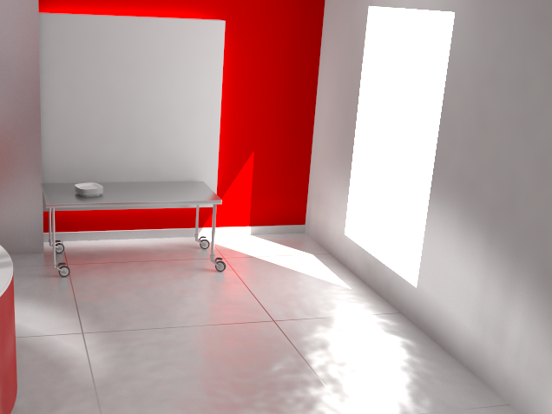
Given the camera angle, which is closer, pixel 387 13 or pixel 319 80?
pixel 387 13

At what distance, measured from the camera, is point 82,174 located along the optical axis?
7173 mm

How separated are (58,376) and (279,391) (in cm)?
145

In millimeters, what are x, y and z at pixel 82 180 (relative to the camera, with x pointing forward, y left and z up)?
(7189, 1828, 249)

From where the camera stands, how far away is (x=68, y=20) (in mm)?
6765

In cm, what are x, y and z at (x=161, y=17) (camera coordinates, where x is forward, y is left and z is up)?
(714, 107, 175)

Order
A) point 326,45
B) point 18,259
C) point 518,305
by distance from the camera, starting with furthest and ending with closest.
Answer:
point 326,45 > point 18,259 > point 518,305

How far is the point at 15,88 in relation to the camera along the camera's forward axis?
670 cm

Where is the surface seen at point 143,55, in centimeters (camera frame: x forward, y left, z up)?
(707, 122, 140)

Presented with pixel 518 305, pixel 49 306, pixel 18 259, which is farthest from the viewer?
pixel 18 259

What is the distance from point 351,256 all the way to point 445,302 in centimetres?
165

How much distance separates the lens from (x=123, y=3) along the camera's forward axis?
23.5 feet

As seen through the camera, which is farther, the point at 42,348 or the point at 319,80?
the point at 319,80

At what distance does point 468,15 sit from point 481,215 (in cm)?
139

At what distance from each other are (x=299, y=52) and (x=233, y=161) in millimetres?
1273

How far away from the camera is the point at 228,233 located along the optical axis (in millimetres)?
8136

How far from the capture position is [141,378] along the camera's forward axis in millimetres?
4998

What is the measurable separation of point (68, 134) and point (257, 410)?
3.50m

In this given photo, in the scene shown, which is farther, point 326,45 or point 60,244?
point 326,45

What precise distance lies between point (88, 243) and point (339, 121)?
2.74 meters

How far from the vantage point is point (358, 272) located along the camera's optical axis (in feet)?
23.6

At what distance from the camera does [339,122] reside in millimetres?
7526

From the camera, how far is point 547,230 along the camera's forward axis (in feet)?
15.5
